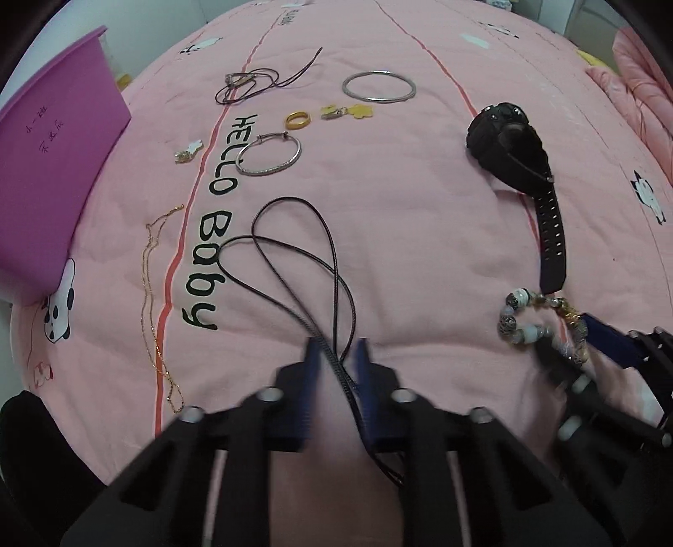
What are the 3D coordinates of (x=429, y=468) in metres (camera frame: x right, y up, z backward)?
(0.023, -0.046, -0.049)

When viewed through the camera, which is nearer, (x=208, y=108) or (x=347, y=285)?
(x=347, y=285)

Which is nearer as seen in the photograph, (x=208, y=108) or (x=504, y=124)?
(x=504, y=124)

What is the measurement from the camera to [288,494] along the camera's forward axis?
9.4 cm

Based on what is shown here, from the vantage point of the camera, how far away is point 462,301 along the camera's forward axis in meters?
0.122

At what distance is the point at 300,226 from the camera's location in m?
0.145

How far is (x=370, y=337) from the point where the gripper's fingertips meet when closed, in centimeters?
2.1

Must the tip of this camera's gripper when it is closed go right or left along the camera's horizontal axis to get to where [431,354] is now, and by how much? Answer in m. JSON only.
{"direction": "right", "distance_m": 0.046}

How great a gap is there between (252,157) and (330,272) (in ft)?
0.375

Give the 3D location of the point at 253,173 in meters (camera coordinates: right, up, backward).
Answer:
(-0.059, 0.077, -0.165)

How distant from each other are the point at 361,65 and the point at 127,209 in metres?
0.283

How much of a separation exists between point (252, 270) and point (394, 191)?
0.316ft

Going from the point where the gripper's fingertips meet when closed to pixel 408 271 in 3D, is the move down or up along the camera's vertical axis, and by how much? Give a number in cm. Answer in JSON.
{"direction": "up", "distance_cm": 4.0}

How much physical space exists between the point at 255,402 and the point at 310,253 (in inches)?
3.30

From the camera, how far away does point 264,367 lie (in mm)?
118

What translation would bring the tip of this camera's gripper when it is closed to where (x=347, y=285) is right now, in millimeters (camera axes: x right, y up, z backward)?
(5, 33, 0)

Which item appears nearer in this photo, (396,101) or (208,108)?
(396,101)

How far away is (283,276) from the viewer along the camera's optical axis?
13.5cm

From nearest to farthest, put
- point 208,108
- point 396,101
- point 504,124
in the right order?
1. point 504,124
2. point 396,101
3. point 208,108

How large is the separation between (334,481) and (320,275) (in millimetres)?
106

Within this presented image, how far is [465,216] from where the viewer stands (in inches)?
5.46

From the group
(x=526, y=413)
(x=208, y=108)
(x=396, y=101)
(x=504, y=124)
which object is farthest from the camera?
(x=208, y=108)

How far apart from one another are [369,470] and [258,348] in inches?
3.21

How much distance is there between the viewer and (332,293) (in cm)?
12.9

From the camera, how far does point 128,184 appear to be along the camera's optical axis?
181 mm

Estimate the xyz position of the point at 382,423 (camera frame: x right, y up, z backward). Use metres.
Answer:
(0.014, -0.044, -0.071)

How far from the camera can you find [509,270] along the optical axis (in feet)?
0.411
